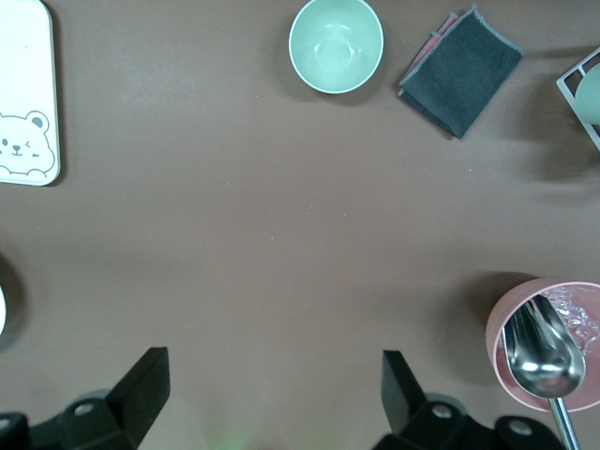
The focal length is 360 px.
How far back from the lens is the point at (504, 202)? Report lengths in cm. 54.1 centimetres
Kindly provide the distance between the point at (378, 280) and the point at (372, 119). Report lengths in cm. 24.6 centimetres
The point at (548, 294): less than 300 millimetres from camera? No
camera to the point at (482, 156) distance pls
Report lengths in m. 0.529 metres
